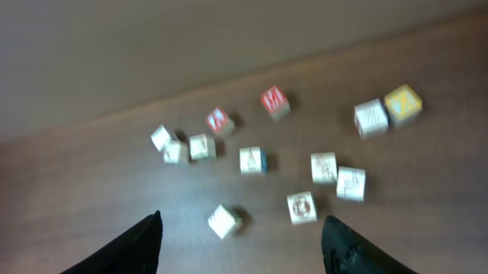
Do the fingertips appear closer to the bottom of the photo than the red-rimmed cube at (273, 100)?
yes

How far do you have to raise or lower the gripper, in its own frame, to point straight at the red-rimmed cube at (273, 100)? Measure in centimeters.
down 3.0 centimeters

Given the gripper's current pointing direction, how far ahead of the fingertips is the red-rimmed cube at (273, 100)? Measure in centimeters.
about 27.8 centimeters

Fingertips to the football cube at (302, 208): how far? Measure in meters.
about 0.227 meters

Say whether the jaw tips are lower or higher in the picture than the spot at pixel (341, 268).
higher

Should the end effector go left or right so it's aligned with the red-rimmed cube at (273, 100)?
right

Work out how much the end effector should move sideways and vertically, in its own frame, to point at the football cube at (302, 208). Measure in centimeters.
right 7.3 centimeters, down 13.6 centimeters

